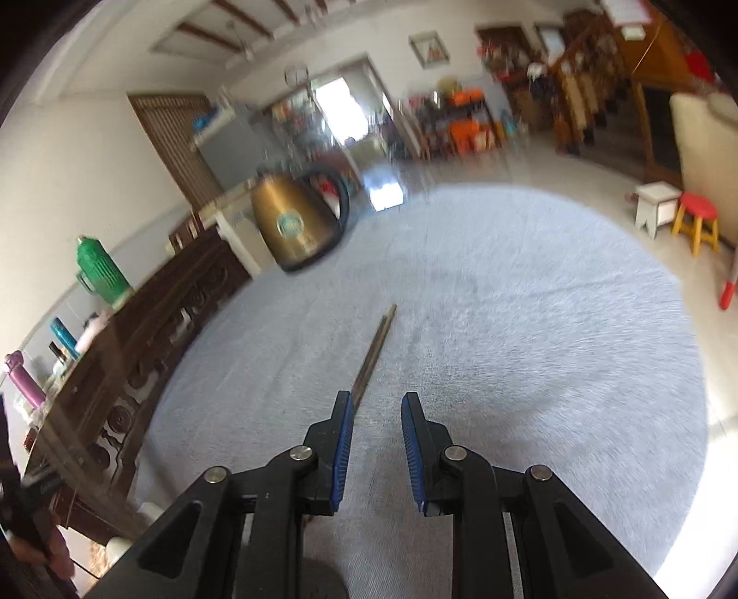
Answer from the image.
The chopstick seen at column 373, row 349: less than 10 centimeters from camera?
no
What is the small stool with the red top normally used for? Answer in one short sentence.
It is normally used for sitting on.
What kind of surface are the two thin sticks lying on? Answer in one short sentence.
They are lying on a table covered with grey-blue cloth.
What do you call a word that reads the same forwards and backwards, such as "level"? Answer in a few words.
A palindrome
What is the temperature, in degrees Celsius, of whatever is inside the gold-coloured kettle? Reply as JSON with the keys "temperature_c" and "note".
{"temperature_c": null, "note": "The photo can't show the temperature of the kettle's contents."}
